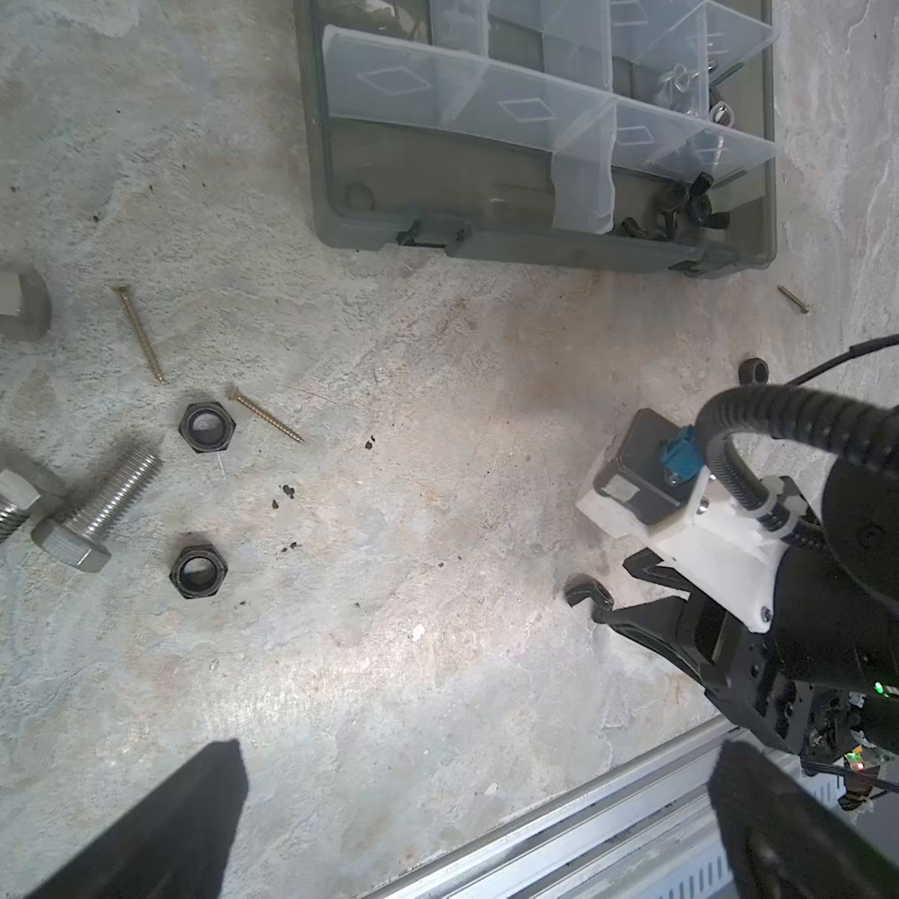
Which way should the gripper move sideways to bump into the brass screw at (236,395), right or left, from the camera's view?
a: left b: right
a: left
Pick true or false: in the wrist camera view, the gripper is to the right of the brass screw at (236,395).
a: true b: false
a: true
